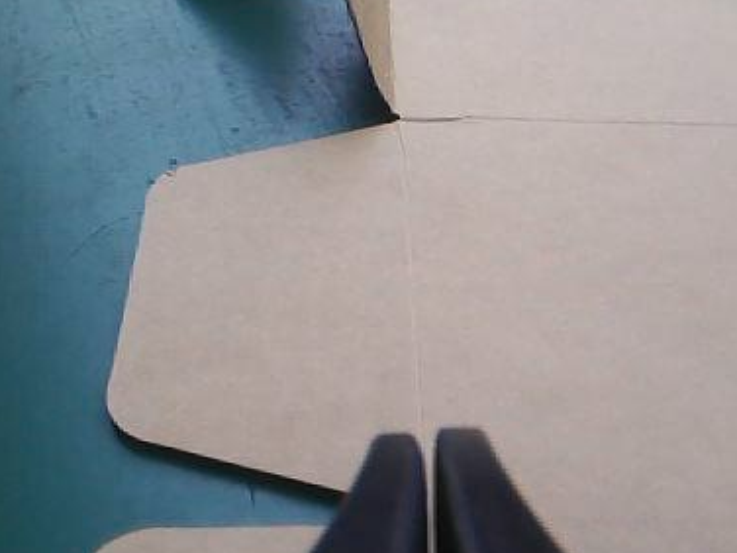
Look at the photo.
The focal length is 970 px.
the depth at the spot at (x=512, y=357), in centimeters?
Depth: 33.3 cm.
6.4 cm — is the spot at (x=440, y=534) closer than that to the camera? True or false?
false
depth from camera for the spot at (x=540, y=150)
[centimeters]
About 40.1 cm from the camera.
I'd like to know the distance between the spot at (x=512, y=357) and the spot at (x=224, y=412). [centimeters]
About 9.8 cm, straight-line.
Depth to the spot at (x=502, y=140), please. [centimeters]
Approximately 40.5 cm.
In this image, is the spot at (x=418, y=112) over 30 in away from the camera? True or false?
false
